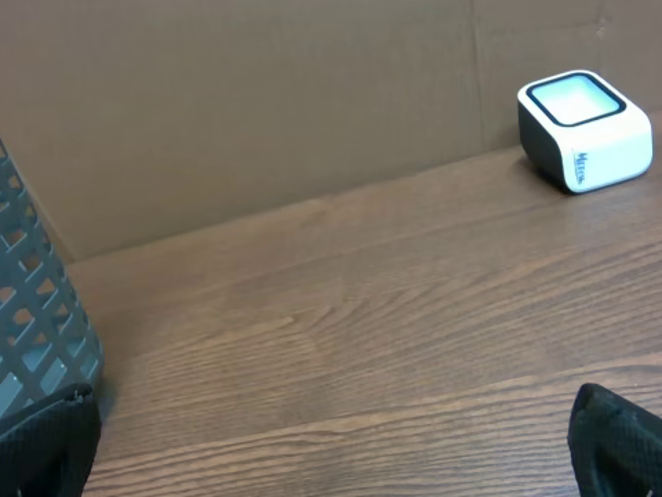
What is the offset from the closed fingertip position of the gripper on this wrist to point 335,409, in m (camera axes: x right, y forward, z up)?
(0.005, 0.214, -0.077)

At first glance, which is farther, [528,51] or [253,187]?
[253,187]

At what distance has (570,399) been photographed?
0.267m

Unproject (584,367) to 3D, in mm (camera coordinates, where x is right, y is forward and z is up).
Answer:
(160, 283, -76)

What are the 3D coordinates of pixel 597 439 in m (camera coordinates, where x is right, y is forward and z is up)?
(0.047, 0.078, -0.033)

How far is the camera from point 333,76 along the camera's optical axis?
22.43 inches

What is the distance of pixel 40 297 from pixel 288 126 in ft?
1.245

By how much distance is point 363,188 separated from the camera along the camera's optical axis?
0.617m

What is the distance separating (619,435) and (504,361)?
24.6cm

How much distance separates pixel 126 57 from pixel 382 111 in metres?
0.337

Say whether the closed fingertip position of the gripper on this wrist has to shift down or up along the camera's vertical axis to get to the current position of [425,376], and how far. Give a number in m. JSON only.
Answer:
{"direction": "down", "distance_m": 0.055}

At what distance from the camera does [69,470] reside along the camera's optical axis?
0.085 meters

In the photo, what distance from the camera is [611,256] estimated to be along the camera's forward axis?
0.363 meters

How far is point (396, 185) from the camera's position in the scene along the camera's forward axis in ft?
1.940

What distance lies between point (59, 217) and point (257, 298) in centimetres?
43.3

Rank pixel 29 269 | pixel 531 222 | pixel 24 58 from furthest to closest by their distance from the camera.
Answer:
pixel 24 58, pixel 531 222, pixel 29 269

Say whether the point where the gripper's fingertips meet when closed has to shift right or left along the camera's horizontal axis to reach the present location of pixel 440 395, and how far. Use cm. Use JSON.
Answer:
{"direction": "right", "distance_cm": 7.4}

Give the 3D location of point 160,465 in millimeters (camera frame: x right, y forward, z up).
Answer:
(-118, 307, -151)

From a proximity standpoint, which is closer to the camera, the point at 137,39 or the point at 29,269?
the point at 29,269

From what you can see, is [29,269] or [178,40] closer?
[29,269]

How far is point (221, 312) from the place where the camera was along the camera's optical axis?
450 mm

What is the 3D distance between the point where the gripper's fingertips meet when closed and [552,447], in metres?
0.210

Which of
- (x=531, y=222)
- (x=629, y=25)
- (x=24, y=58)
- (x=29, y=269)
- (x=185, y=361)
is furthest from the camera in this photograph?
(x=24, y=58)

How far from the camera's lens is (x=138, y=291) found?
0.538 m

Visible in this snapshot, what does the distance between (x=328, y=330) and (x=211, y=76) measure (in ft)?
1.253

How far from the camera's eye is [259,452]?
0.296 m

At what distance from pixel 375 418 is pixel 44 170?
0.620 m
